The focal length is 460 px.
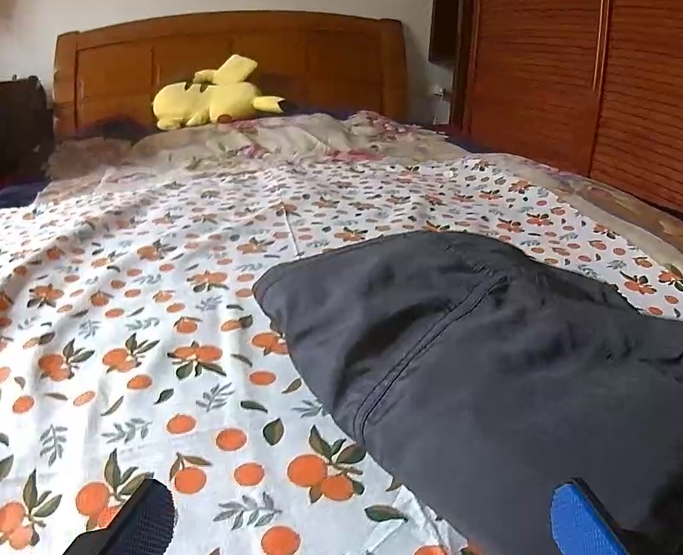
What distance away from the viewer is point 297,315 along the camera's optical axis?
0.332 m

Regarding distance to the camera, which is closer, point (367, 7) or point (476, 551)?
point (476, 551)

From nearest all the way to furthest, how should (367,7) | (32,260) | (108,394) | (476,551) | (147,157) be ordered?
(476,551)
(108,394)
(32,260)
(147,157)
(367,7)

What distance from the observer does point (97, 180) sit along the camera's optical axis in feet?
3.645

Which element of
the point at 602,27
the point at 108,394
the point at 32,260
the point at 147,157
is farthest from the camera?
the point at 147,157

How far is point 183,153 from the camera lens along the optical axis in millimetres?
1364

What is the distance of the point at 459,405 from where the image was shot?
22.8 cm

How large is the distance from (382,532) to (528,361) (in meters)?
0.123

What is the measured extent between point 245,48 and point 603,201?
1.501 metres

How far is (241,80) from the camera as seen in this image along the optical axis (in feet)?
5.286

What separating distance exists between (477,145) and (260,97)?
0.785 meters

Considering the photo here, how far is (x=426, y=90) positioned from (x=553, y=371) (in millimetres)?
2115

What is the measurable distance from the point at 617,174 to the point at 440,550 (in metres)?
1.128

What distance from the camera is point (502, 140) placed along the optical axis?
4.926 ft

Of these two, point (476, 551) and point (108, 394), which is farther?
point (108, 394)

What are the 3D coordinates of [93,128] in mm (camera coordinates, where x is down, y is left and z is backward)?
(-590, 918, -1496)

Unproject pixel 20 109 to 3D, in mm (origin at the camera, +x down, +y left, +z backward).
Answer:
(-573, 999, -1132)

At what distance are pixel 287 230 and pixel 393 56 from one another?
61.77 inches

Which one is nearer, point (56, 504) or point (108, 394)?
point (56, 504)

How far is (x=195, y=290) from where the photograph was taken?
49.9cm

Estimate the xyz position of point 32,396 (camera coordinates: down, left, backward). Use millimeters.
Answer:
(85, 254, -307)

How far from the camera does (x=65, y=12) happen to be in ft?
4.779

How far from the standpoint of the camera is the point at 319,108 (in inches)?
69.93
